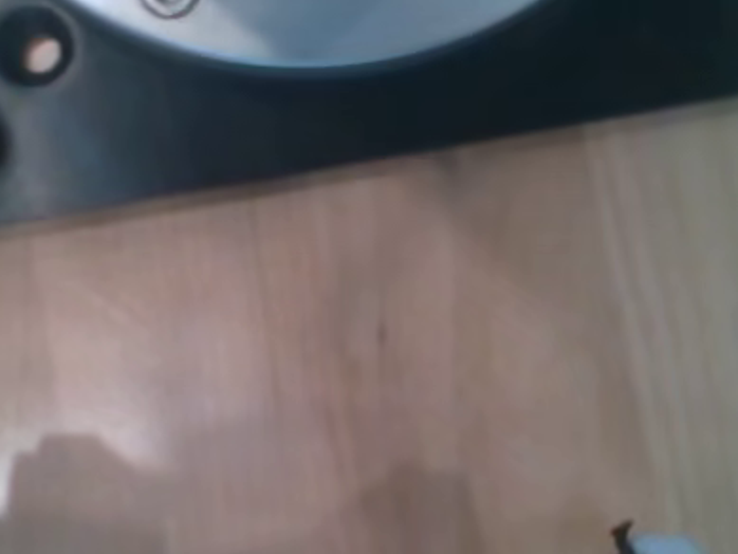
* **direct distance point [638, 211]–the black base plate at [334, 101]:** 2.1 inches
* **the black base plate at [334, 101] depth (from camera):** 6.0 inches
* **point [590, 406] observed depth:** 6.9 inches
